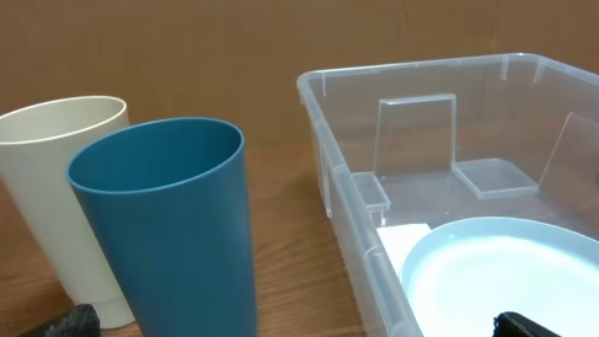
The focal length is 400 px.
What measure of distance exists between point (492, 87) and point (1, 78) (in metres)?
0.635

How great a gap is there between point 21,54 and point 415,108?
0.515 m

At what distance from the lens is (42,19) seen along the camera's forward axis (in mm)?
517

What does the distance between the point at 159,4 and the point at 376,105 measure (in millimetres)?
312

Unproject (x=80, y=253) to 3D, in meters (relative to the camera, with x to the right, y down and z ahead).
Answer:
(-0.152, 0.060, 0.274)

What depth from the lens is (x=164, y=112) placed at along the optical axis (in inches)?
23.17

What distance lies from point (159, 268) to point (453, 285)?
0.217m

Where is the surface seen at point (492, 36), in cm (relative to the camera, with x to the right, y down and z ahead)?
(28.8, -19.7, 60.1)

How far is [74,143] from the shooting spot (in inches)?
9.37

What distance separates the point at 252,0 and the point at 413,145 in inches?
11.20

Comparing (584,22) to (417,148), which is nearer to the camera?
(417,148)

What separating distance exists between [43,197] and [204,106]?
1.188ft

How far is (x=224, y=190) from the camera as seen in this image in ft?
0.623

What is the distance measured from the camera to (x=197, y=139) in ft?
0.814

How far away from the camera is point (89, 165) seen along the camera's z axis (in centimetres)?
21.5

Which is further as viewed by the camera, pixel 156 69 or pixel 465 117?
pixel 156 69

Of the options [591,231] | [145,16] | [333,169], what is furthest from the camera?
[145,16]

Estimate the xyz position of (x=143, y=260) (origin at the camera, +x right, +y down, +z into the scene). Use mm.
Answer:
(-75, 44, 189)

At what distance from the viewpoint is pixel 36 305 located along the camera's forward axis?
13.50 inches

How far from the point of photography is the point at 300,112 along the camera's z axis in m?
0.614

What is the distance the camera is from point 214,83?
579 millimetres

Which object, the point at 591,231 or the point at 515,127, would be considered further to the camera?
the point at 515,127

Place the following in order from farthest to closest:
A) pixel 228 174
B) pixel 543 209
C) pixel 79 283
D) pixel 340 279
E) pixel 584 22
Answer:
1. pixel 584 22
2. pixel 543 209
3. pixel 340 279
4. pixel 79 283
5. pixel 228 174
